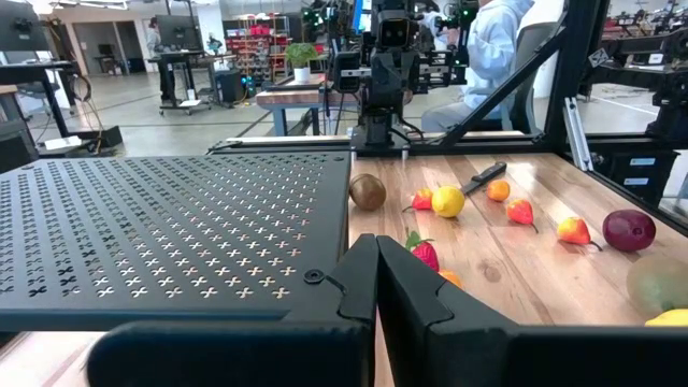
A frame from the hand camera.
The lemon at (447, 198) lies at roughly 47.9cm from the camera.
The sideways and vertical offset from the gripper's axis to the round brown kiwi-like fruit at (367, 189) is 1.9cm to the right and 10.9cm down.
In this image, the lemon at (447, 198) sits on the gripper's right.
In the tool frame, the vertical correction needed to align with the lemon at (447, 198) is 11.0cm down.
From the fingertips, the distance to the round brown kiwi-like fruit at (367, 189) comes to 40.3cm.
